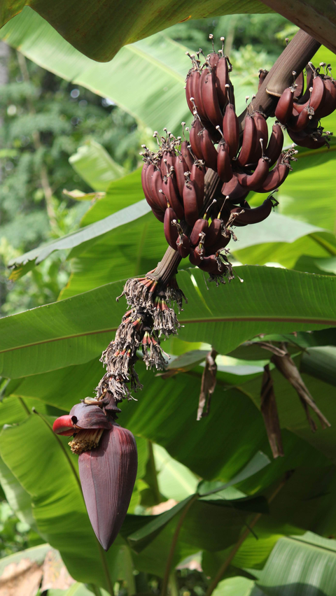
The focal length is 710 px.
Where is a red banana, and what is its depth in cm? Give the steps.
Position in the image: (231, 130)
Endpoints: (229, 103), (233, 157)
Apparent span = √((233 − 229)² + (157 − 103)²) = 54 px
True span ≈ 10.4 cm
Depth = focal length × true span ÷ apparent span = 710 × 10.4 ÷ 54 = 136.7 cm
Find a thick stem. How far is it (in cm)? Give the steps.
Position in the image: (259, 103)
Endpoints: (158, 280), (307, 34)
Apparent span = √((307 − 158)² + (280 − 34)²) = 288 px
True span ≈ 56.2 cm
Depth = focal length × true span ÷ apparent span = 710 × 56.2 ÷ 288 = 138.5 cm
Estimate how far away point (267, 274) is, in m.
2.071
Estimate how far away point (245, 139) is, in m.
1.361
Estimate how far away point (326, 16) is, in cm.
133.1
